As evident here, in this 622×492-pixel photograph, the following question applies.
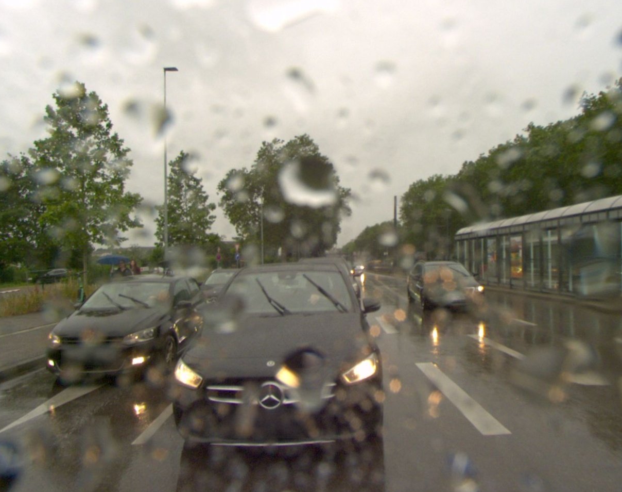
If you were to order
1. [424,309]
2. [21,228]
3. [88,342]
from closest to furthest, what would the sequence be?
[88,342] → [424,309] → [21,228]

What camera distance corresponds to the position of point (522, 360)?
7.30 meters

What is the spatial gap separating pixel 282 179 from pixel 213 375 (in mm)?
56103

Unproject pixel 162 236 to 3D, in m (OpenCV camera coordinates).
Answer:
(-9.58, -0.56, 30.62)

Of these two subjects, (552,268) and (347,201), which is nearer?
(552,268)

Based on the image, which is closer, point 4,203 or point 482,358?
point 482,358

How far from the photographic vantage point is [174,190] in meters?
31.6

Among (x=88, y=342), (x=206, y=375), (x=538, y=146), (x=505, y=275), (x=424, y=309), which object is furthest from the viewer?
(x=538, y=146)

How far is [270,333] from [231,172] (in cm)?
5683

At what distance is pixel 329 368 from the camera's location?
3.61 meters

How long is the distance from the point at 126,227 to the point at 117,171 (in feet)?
7.76

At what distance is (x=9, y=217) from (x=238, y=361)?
201 feet

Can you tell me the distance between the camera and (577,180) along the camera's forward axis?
5014 cm

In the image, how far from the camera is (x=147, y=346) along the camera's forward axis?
21.0 feet

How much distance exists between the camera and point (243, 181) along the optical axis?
61552 millimetres

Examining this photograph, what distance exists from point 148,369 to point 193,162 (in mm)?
27002

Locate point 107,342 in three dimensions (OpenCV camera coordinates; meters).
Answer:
(-2.64, 1.26, 6.09)

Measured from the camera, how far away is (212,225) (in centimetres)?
3152

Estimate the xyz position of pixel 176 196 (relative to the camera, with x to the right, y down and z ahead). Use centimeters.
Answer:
(-892, -324, 3149)

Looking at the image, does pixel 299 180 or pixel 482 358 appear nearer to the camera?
pixel 482 358

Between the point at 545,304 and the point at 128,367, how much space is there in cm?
1365

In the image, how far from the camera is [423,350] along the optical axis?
8426 millimetres

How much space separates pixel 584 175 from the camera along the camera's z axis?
49.5 metres
